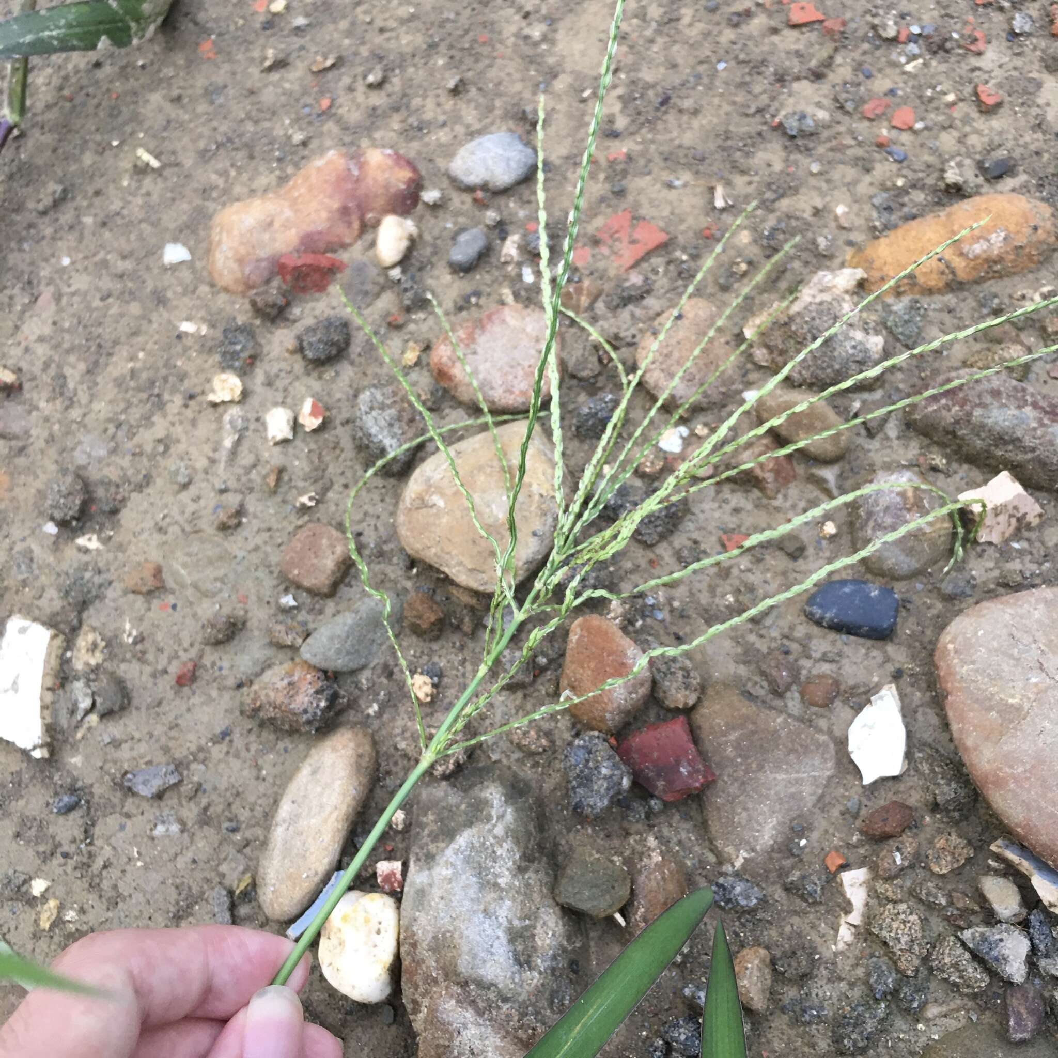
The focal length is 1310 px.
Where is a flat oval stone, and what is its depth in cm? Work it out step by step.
Pixel: (314, 821)
Opposite edges: (270, 916), (359, 728)
Apparent size = √((359 - 270)² + (916 - 728)²) = 208 px
Actual size ≈ 5.8 cm
Distance = focal length · actual size / apparent size = 1310 · 5.8 / 208 = 36.5 cm
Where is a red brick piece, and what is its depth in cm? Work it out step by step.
Pixel: (666, 760)
Opposite edges: (628, 735), (704, 784)
Apparent size = √((704 - 628)² + (784 - 735)²) = 90 px
Actual size ≈ 2.4 cm
Distance = focal length · actual size / apparent size = 1310 · 2.4 / 90 = 34.9 cm
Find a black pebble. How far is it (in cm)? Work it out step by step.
Pixel: (854, 608)
Opposite edges: (805, 603), (895, 613)
Apparent size = √((895 - 805)² + (613 - 603)²) = 91 px
Actual size ≈ 2.5 cm
Distance = focal length · actual size / apparent size = 1310 · 2.5 / 91 = 36.0 cm
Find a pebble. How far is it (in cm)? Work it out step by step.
Pixel: (310, 215)
Opposite edges: (211, 263), (411, 164)
Apparent size = √((411 - 211)² + (263 - 164)²) = 223 px
Actual size ≈ 7.3 cm
Distance = focal length · actual size / apparent size = 1310 · 7.3 / 223 = 42.9 cm
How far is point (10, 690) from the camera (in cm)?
39.1
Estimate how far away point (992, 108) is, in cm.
40.7
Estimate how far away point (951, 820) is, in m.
0.346
